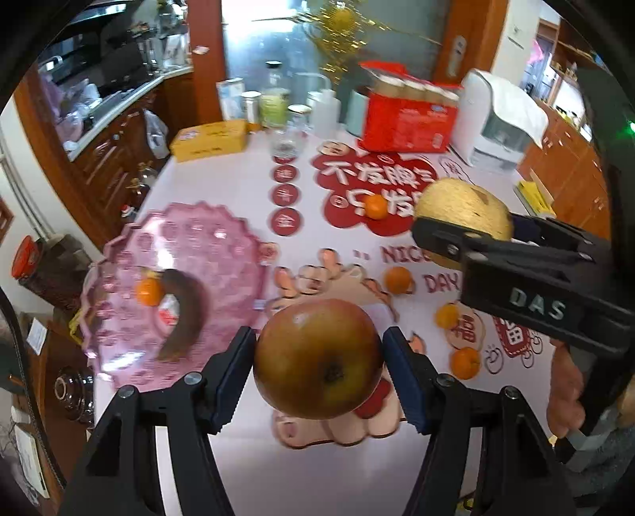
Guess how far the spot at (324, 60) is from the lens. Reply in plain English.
About 48.1 cm.
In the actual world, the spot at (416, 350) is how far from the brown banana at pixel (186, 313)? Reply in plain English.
My estimate is 29.6 cm.
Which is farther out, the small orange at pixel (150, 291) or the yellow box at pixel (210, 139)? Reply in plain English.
The yellow box, I'd say.
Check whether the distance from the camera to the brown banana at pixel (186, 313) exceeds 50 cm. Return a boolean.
false
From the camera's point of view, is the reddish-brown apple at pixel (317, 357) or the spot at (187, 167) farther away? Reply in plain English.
Farther: the spot at (187, 167)
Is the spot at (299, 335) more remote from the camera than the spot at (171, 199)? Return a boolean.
false
